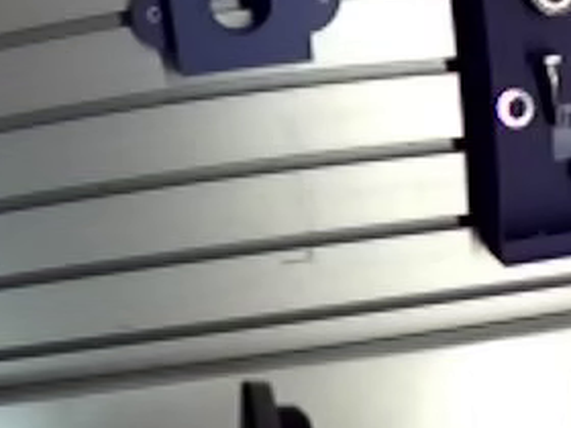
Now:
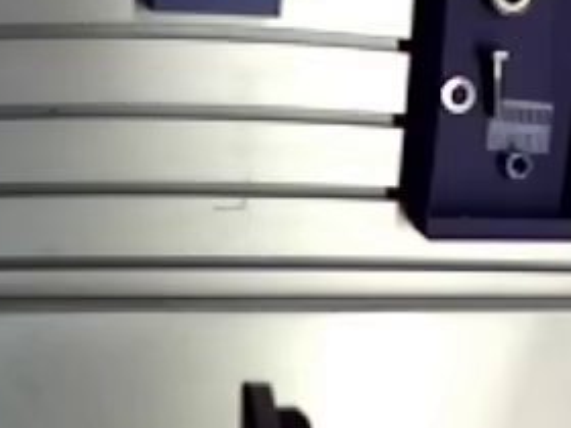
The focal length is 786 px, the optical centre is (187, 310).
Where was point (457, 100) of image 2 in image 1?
[516, 114]
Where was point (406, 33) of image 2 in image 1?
[451, 52]
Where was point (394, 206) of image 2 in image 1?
[467, 234]
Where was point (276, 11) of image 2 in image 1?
[309, 53]
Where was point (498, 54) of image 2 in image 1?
[550, 58]
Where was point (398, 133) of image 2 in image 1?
[460, 158]
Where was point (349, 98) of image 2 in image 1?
[403, 130]
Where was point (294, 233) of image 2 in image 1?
[367, 276]
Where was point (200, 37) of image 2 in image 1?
[238, 92]
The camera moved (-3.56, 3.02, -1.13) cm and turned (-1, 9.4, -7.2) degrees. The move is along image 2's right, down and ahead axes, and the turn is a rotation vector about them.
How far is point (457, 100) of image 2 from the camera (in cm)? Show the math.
Match in image 1: (516, 114)
Lens distortion: too large to triangulate
Depth by eye ≈ 47.7 cm
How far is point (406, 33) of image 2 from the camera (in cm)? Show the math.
Match in image 1: (451, 52)
Lens distortion: too large to triangulate
Depth by eye ≈ 46.2 cm
